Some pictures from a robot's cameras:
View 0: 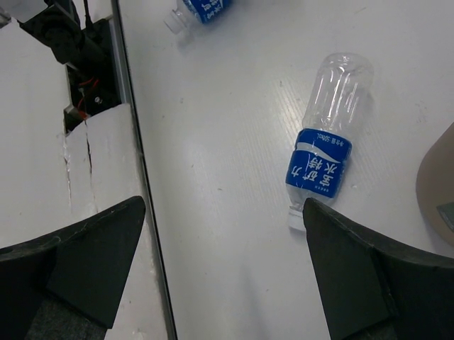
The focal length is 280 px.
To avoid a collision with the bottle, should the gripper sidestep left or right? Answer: left
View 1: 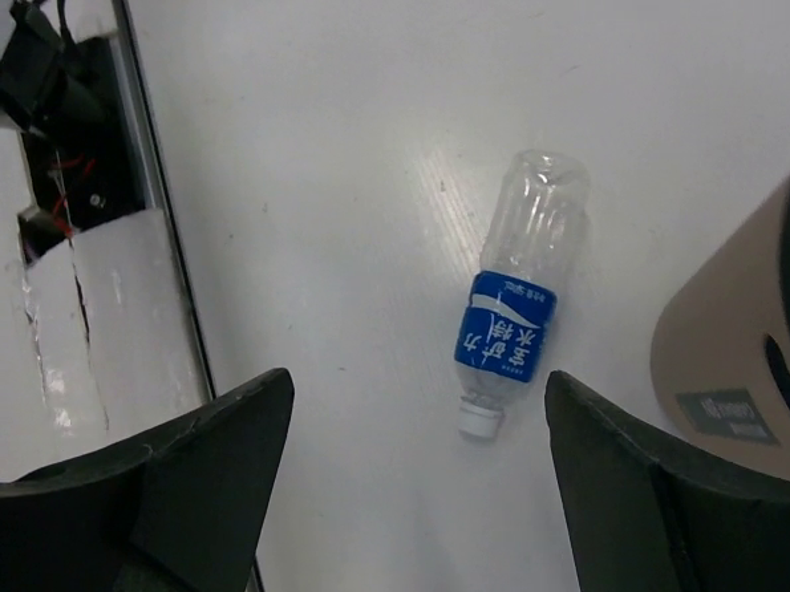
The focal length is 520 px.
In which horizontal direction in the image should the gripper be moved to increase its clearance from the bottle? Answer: left
